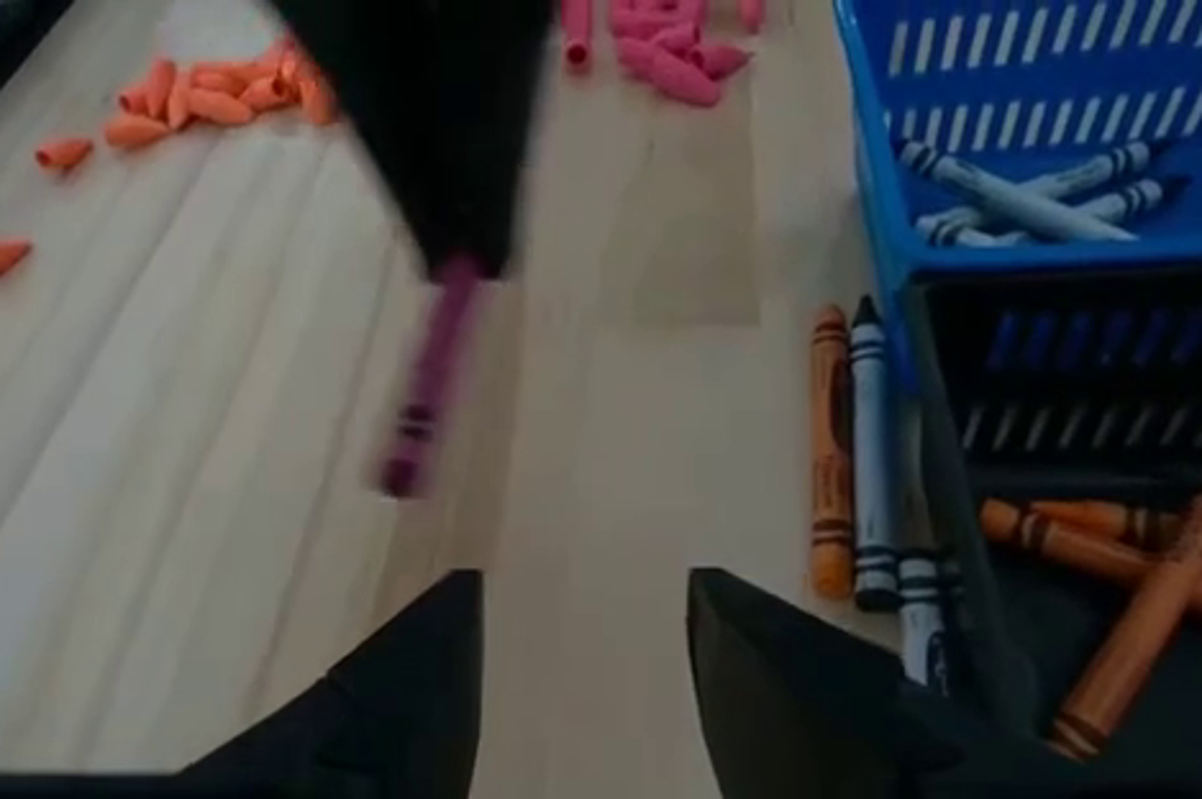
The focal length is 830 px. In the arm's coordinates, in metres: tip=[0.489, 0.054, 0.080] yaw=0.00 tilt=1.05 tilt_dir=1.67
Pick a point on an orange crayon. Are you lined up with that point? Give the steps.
Orange crayon: at (829, 449)
Going straight down, the gripper lands at: (640, 797)
Offset right in the image ~ 0.051 m
Offset up in the image ~ 0.073 m
Image right, in the arm's axes = (cos(yaw), sin(yaw)) = (cos(0.00), sin(0.00)) = (1.000, 0.000)
Image up, in the arm's axes = (-sin(yaw), cos(yaw)) = (0.000, 1.000)
Move = offset right * image right + offset up * image up = 0.051 * (1.000, 0.000) + 0.073 * (0.000, 1.000) = (0.051, 0.073) m
Target = tip + move = (0.489, 0.054) + (0.051, 0.073) = (0.540, 0.127) m
Length of the move = sqrt(0.051**2 + 0.073**2) = 0.089 m
Lined up (within 0.02 m)? 0.089 >= 0.02, so no
